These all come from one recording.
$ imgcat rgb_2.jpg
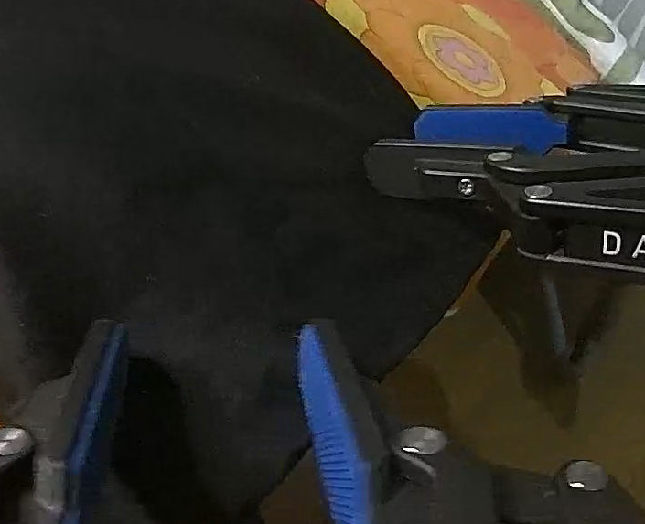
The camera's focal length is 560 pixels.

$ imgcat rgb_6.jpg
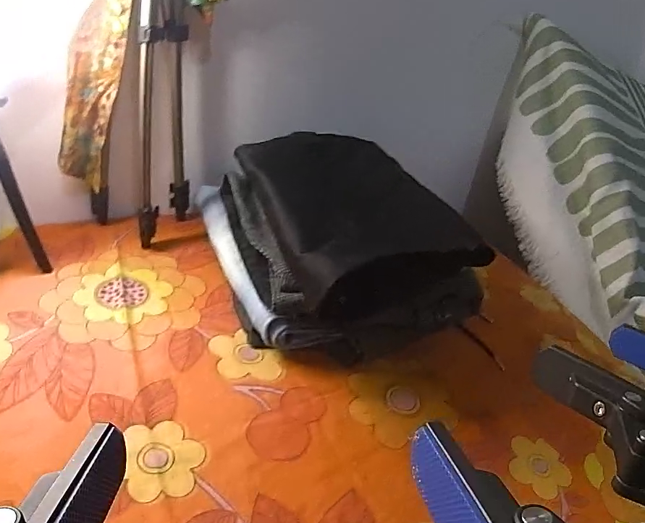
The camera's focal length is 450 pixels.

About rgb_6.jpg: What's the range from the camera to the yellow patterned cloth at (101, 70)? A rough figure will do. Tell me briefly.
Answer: 423 mm or so.
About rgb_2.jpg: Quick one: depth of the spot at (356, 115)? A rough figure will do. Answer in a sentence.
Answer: I'd estimate 196 mm.
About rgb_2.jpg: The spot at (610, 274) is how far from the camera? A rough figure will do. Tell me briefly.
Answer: Maybe 125 mm.
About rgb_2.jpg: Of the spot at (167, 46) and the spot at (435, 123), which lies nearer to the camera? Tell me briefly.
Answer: The spot at (167, 46).
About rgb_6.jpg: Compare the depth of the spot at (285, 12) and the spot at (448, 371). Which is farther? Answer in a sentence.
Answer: The spot at (285, 12), it's more distant.
